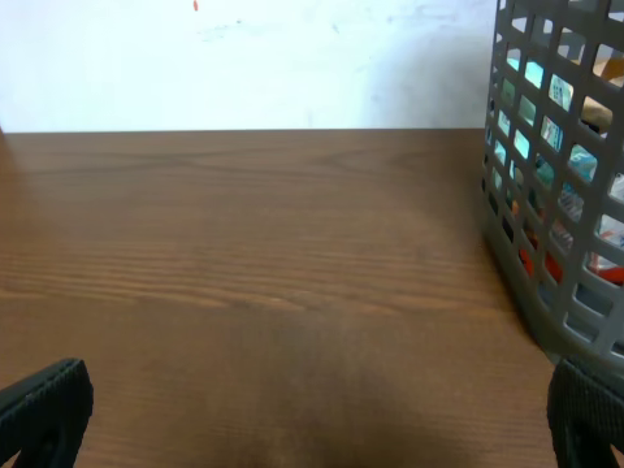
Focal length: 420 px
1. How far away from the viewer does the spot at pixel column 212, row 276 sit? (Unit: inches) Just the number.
14.5
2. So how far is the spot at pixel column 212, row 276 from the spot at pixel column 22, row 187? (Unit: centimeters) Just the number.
31.9
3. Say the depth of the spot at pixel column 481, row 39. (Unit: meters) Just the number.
0.534
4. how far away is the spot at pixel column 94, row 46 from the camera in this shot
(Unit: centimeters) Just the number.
56.5
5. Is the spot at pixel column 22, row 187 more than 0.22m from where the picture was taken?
yep
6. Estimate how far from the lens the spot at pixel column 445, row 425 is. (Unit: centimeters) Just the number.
25.7
